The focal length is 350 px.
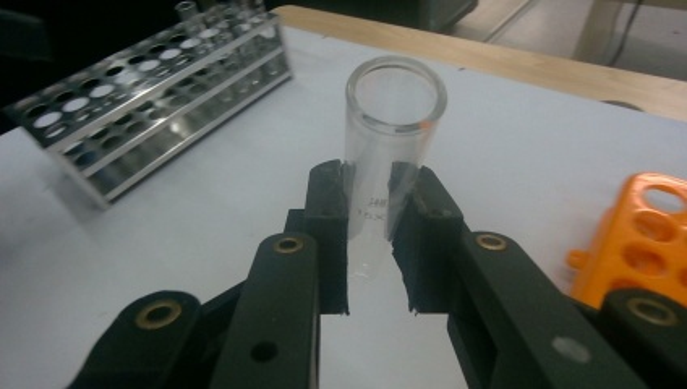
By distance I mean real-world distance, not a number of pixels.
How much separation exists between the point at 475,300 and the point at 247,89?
0.37m

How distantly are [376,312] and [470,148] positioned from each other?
16.6 cm

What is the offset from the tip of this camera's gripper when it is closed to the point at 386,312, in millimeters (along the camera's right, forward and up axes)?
(18, 105, -66)

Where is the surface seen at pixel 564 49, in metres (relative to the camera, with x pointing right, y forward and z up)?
(1.048, 1.652, 0.684)

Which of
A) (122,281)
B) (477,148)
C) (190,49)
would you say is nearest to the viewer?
(122,281)

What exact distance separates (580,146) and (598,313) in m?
0.27

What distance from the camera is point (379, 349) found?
0.20 meters

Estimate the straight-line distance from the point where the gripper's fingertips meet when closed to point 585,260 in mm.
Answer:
161

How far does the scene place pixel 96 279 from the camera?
0.26 metres

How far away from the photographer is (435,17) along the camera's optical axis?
161.9 centimetres

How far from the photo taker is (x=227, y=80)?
1.148 ft

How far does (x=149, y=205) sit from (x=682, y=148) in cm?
43.5

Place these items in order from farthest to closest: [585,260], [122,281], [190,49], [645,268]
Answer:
1. [190,49]
2. [122,281]
3. [585,260]
4. [645,268]

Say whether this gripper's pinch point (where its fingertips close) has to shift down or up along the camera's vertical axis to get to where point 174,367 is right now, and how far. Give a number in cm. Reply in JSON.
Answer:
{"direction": "down", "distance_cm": 1.8}

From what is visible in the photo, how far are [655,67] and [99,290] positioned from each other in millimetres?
1975

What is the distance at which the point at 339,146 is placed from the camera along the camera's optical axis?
0.33 metres

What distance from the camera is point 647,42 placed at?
1.57 m

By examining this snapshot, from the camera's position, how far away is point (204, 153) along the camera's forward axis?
1.132ft

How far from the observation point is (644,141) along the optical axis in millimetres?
280

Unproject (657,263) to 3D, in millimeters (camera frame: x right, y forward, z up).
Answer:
(149, 166, -33)

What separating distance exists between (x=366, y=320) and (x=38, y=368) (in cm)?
21.0

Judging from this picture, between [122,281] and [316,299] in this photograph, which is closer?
[316,299]

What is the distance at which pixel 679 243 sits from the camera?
0.17 m

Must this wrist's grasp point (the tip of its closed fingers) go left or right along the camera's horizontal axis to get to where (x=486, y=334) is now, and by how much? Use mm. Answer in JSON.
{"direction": "right", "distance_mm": 18}

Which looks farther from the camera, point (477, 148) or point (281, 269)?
point (477, 148)

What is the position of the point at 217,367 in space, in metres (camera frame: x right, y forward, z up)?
(-0.016, 0.046, -0.023)
